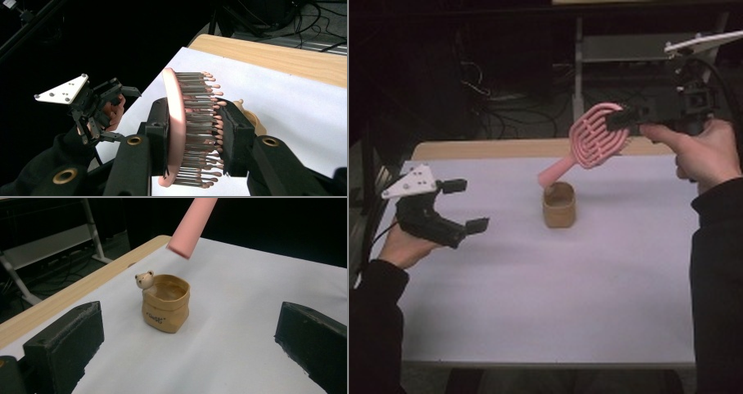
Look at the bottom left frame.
the pot at (x=165, y=302) span across: 7.5 centimeters
the pot at (x=165, y=302) distance to camera: 26.6 centimeters
